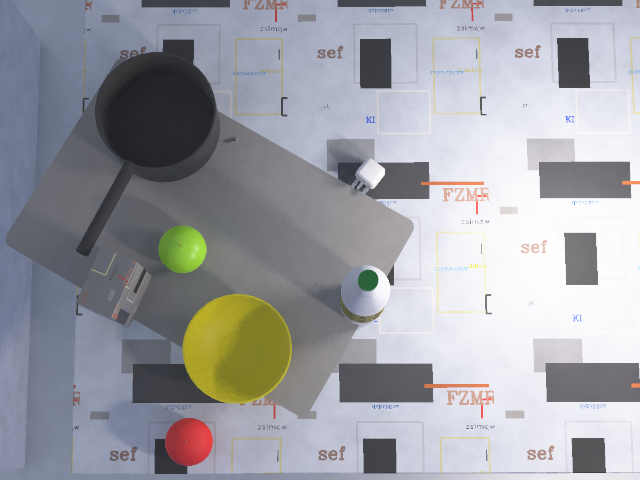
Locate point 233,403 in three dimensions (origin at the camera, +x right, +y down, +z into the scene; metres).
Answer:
(-0.141, 0.266, 1.938)

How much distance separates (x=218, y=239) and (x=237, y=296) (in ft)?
0.42

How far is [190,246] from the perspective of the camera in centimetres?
197.2

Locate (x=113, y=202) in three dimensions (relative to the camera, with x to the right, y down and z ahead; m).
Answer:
(-0.334, -0.061, 1.930)

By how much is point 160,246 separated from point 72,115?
1.04 m

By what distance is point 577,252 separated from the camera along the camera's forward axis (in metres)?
2.04

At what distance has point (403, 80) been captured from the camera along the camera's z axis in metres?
2.09

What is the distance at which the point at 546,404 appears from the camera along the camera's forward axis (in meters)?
2.00

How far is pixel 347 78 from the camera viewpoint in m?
2.09

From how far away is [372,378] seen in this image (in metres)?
2.01

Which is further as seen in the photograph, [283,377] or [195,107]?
[195,107]

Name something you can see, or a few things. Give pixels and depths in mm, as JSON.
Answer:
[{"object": "pot", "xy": [153, 125], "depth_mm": 2076}, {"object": "bowl", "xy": [237, 348], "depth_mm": 2012}]

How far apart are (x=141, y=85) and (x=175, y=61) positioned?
11.1cm

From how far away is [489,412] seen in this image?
1997 millimetres

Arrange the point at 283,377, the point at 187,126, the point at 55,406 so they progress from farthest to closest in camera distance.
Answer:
the point at 55,406 > the point at 187,126 > the point at 283,377

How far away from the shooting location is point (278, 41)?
6.904 ft

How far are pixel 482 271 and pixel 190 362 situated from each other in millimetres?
518

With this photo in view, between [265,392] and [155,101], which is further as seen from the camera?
[155,101]
